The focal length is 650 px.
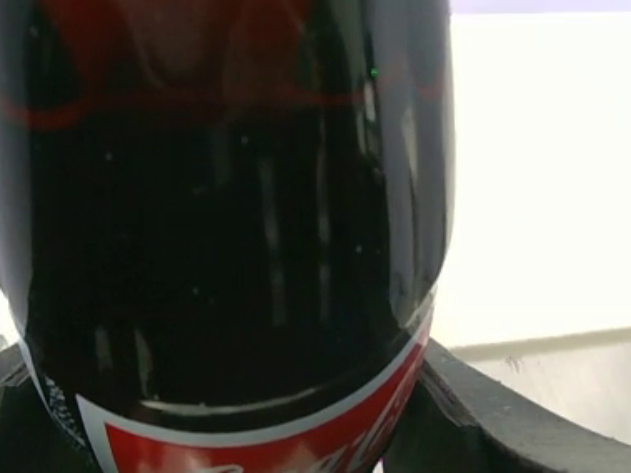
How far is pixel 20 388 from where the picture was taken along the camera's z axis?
0.303 ft

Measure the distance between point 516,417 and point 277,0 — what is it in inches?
2.36

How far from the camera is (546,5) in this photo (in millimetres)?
618

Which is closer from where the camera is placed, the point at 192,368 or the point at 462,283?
the point at 192,368

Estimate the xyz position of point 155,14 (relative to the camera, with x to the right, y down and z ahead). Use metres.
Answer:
(-0.016, -0.022, 0.063)

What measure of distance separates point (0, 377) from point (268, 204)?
54 millimetres

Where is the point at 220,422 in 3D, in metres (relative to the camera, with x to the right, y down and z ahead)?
(-0.012, 0.023, 0.081)

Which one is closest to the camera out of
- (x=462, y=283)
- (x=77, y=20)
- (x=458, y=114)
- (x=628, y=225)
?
(x=77, y=20)

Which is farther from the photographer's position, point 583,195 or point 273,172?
point 583,195

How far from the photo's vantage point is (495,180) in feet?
0.97

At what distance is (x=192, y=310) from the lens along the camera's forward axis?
0.07 metres

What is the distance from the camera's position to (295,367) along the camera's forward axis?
3.18 inches

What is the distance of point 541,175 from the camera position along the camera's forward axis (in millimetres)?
302

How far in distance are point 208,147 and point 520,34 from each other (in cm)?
34.0

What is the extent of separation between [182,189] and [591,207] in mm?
263

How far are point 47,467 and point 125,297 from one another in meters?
0.05

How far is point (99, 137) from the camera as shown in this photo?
6.7cm

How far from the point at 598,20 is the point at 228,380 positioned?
381 mm

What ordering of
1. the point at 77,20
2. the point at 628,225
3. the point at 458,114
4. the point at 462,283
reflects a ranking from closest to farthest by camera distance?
1. the point at 77,20
2. the point at 462,283
3. the point at 628,225
4. the point at 458,114

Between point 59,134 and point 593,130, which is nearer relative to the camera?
point 59,134

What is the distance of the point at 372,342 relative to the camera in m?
0.09

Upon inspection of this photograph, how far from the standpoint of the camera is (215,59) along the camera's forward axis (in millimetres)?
65

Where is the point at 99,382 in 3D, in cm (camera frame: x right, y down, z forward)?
(-2.7, 1.8, 7.9)
